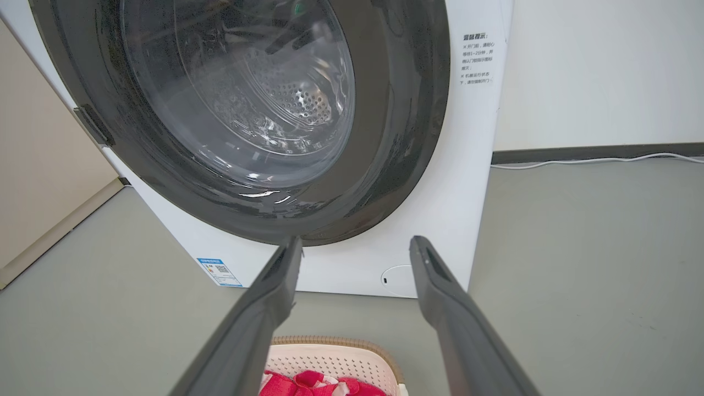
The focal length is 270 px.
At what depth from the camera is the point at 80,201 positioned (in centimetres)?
108.2

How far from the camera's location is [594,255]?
21.29 inches

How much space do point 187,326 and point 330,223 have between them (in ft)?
1.562

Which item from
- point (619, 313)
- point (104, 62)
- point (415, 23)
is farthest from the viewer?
point (619, 313)

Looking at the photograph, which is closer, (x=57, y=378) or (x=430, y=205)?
(x=430, y=205)

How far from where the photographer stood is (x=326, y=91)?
1.078 ft

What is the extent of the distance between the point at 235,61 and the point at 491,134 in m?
0.318

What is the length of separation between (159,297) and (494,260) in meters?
0.834

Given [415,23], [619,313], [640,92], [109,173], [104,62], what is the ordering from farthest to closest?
[109,173]
[640,92]
[619,313]
[104,62]
[415,23]

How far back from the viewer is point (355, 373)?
41.2 cm

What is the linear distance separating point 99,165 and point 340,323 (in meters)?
1.291

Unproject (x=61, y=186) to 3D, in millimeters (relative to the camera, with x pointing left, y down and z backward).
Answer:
(1131, -134, -1021)

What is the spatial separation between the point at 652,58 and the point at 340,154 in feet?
2.632

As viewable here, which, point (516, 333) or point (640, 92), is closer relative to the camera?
point (516, 333)

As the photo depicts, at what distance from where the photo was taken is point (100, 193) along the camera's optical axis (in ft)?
3.814

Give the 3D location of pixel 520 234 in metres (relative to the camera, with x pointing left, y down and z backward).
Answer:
(-0.390, 0.033, -0.625)

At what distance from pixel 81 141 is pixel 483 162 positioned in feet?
4.858

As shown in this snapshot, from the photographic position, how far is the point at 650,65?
0.591 meters

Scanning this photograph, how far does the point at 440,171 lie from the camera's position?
13.68 inches

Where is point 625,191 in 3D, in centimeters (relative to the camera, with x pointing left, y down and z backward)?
(-68.9, -7.4, -65.9)

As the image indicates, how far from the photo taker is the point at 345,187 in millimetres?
358

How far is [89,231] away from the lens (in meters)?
1.083

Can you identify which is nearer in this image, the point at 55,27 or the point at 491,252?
the point at 55,27
